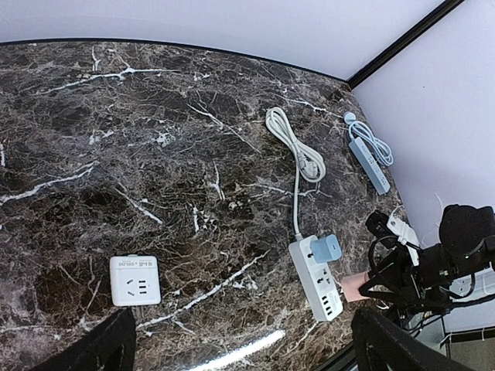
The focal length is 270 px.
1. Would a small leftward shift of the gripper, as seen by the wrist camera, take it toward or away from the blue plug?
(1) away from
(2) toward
1
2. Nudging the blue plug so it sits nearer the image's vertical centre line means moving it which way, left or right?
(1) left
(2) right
1
